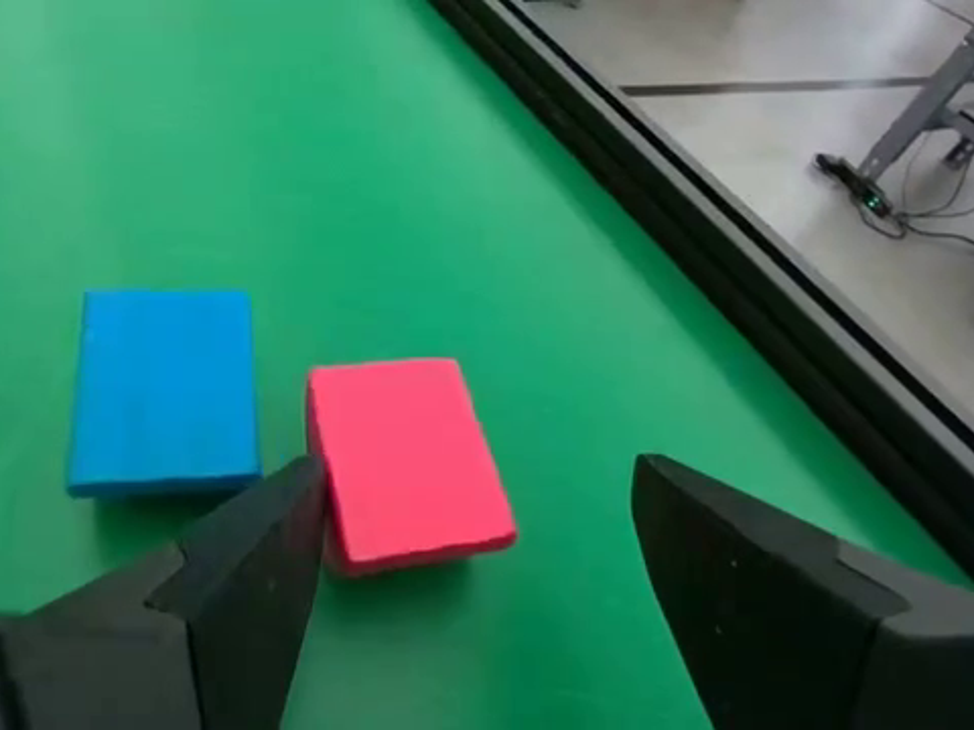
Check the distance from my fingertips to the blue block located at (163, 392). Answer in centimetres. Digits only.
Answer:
5.5
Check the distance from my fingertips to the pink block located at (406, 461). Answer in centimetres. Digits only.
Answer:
1.2
